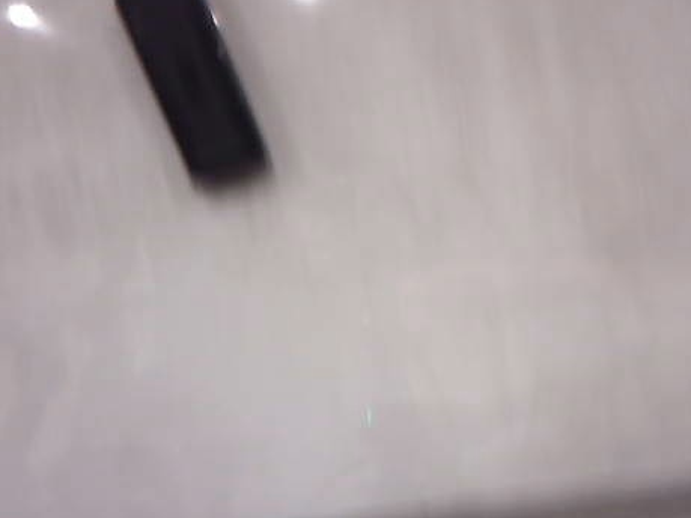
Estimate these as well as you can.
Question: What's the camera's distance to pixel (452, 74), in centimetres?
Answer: 43.9 cm.

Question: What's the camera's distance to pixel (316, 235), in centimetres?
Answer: 45.7 cm.

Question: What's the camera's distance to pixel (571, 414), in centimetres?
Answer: 46.2 cm.

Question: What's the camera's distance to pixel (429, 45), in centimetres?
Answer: 43.8 cm.

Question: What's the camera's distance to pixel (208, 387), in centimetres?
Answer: 47.5 cm.

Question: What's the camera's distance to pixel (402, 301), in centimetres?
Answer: 45.9 cm.

